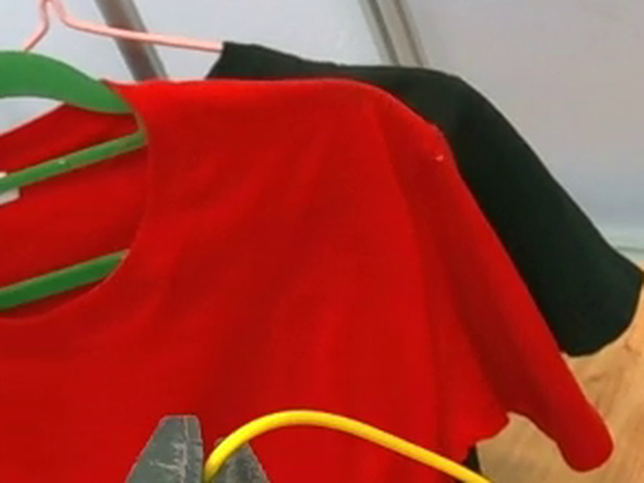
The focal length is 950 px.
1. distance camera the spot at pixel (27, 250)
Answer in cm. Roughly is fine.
50 cm
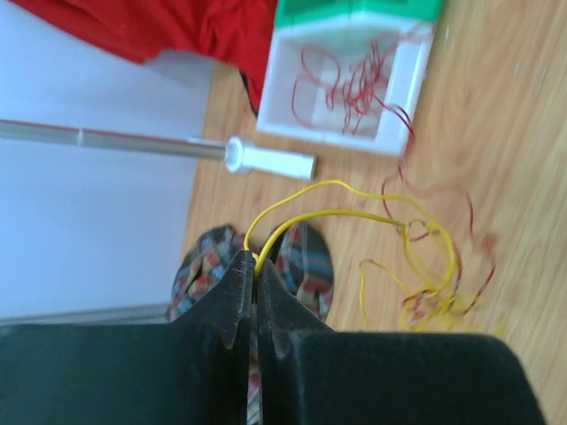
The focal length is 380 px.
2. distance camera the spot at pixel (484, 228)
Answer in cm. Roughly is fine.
34 cm
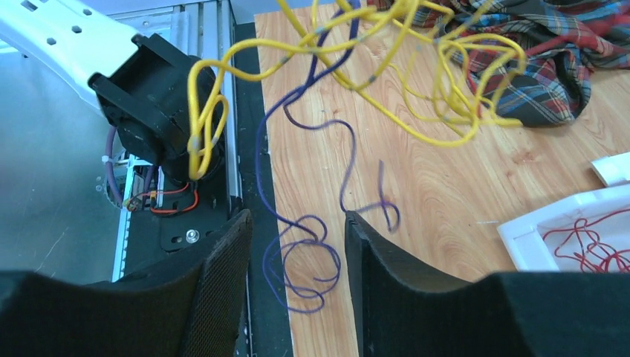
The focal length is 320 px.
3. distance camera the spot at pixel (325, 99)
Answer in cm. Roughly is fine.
41 cm
